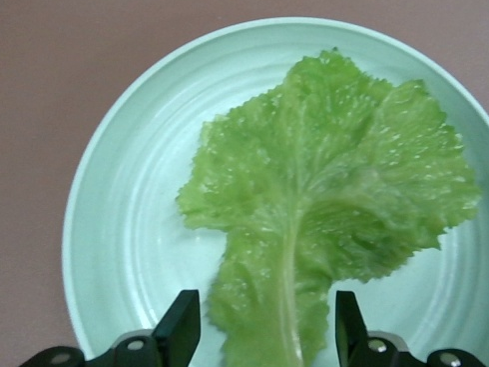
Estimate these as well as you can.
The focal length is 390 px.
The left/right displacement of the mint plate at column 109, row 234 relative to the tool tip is 6.8 cm left.
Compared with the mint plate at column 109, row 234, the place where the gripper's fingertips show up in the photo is lower.
